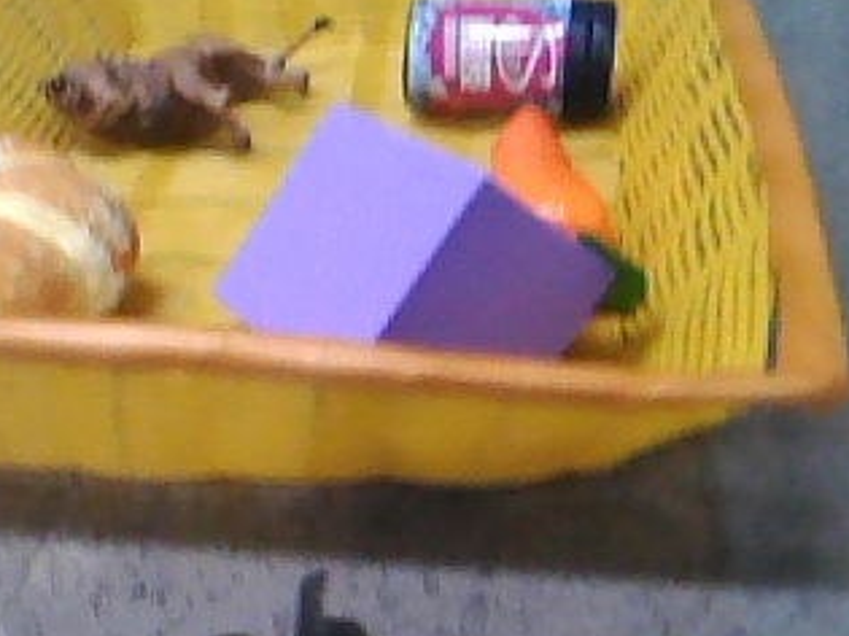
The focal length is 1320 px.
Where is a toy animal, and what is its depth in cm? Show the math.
Position in the image: (168, 98)
Edge pixels: (185, 45), (201, 144)
Size in the image = sqrt((201 - 185)^2 + (144 - 45)^2) = 100 px
Actual size ≈ 3.9 cm
Distance from the camera = focal length * actual size / size in the image = 1320 * 3.9 / 100 = 51.5 cm
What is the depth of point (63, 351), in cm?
28.5
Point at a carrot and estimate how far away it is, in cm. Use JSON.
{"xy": [532, 165], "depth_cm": 41.8}
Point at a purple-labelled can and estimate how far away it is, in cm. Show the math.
Position in the image: (483, 52)
Edge pixels: (405, 49), (615, 58)
Size in the image = sqrt((615 - 405)^2 + (58 - 49)^2) = 210 px
Actual size ≈ 7.8 cm
Distance from the camera = focal length * actual size / size in the image = 1320 * 7.8 / 210 = 49.0 cm
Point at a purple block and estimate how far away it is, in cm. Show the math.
Position in the image: (389, 238)
Edge pixels: (270, 201), (571, 341)
Size in the image = sqrt((571 - 270)^2 + (341 - 201)^2) = 332 px
Actual size ≈ 8.2 cm
Distance from the camera = focal length * actual size / size in the image = 1320 * 8.2 / 332 = 32.6 cm
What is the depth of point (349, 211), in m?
0.314
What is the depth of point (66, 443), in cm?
32.4
